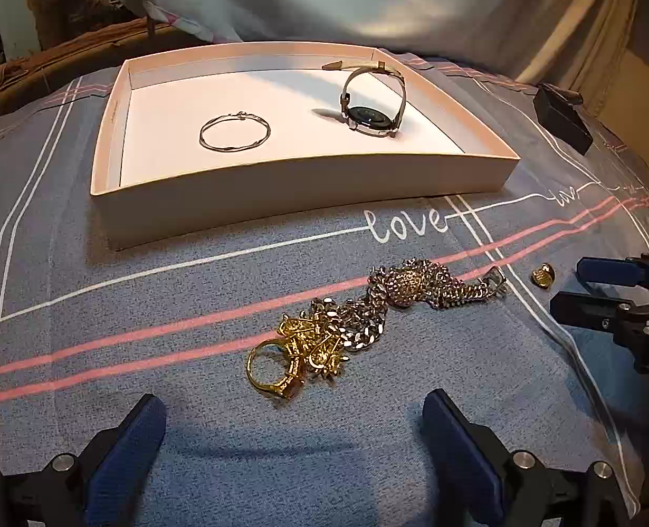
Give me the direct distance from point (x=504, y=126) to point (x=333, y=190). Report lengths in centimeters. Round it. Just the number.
33
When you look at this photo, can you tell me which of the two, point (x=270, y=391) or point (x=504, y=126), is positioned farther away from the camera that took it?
point (x=504, y=126)
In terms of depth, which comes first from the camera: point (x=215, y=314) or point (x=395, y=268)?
point (x=215, y=314)
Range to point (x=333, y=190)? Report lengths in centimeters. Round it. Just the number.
18
